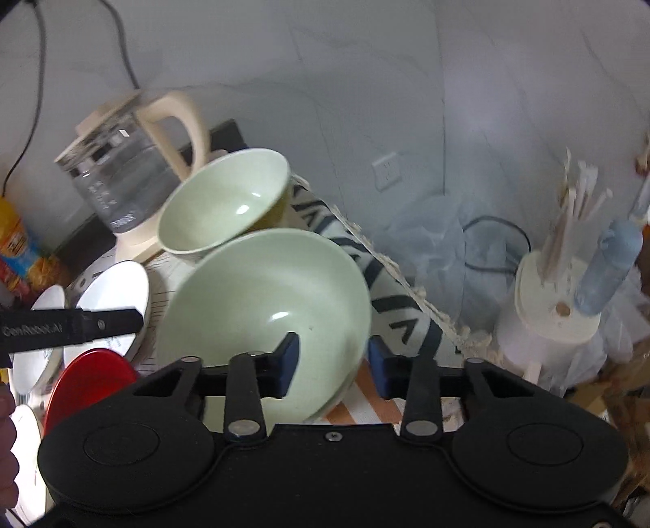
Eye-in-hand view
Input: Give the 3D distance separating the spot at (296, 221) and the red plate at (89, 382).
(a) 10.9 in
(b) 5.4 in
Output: a
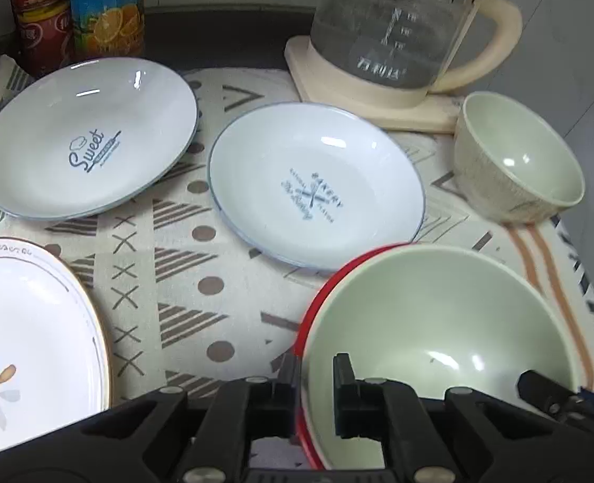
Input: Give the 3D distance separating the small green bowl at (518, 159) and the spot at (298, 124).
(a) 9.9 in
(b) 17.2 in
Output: a
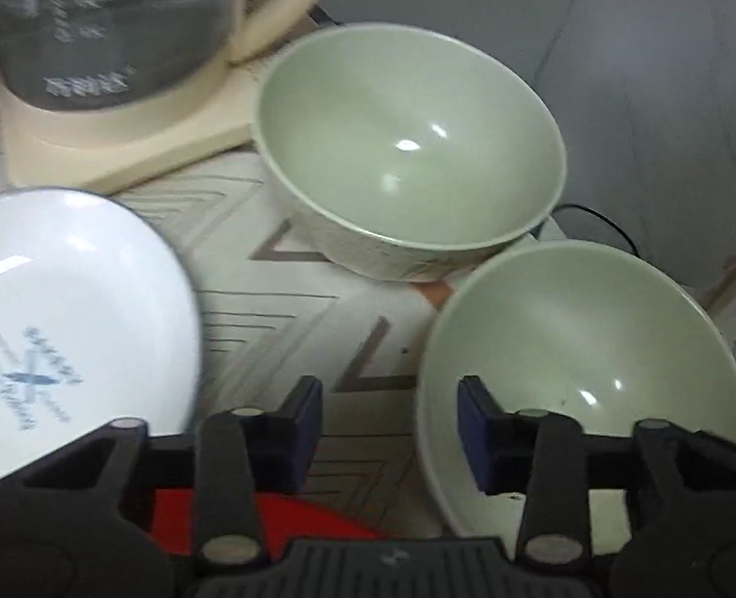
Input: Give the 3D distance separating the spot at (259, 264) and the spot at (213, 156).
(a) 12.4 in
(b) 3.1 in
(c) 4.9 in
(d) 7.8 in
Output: b
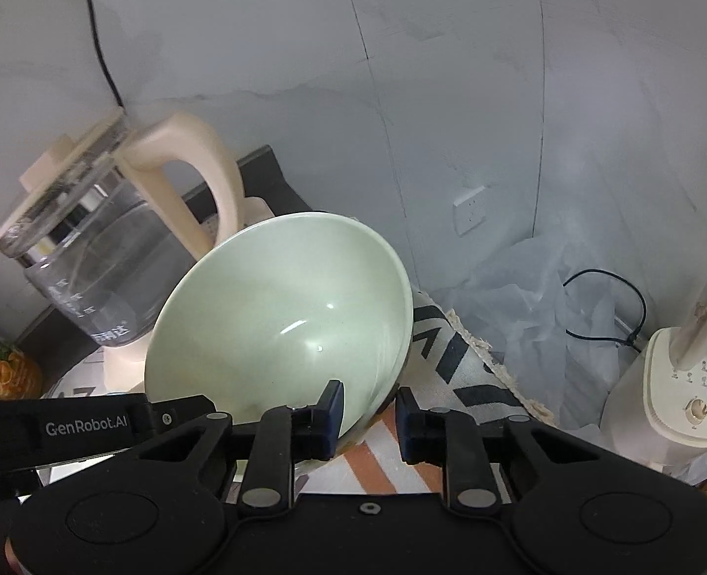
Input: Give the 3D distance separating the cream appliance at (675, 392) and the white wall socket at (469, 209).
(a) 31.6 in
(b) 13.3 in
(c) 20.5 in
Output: c
